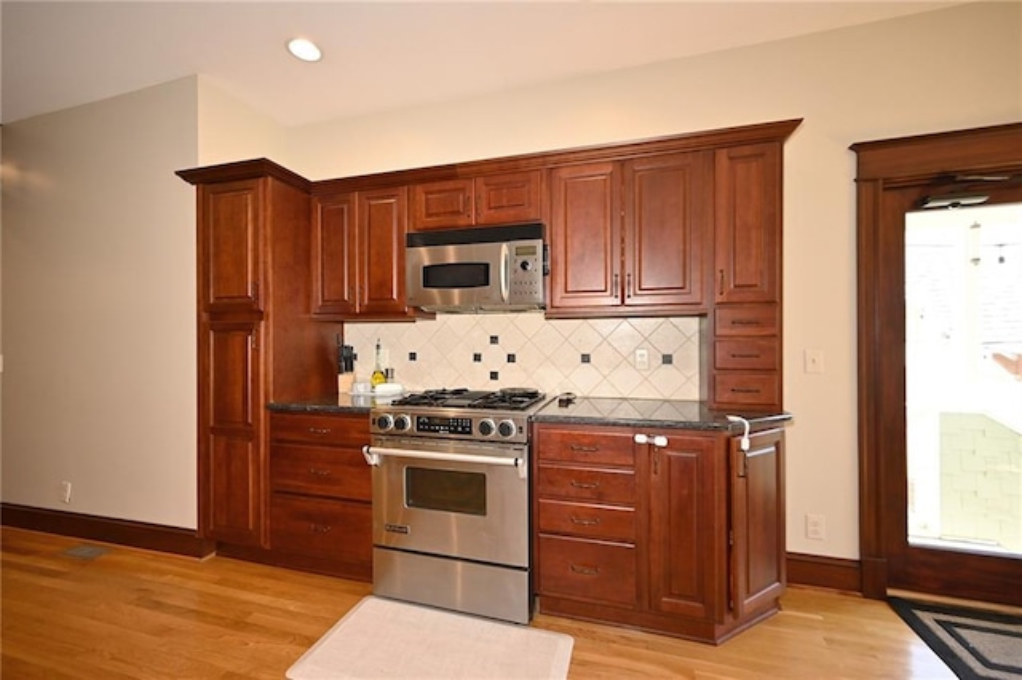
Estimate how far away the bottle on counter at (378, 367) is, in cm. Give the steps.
Opposite edges: (377, 339), (377, 386)
Actual size ≈ 32.1 cm
Apparent size = 386 - 339 = 47 px
Focal length ≈ 460 px
Depth = focal length × actual size / apparent size = 460 × 32.1 / 47 = 314.2 cm
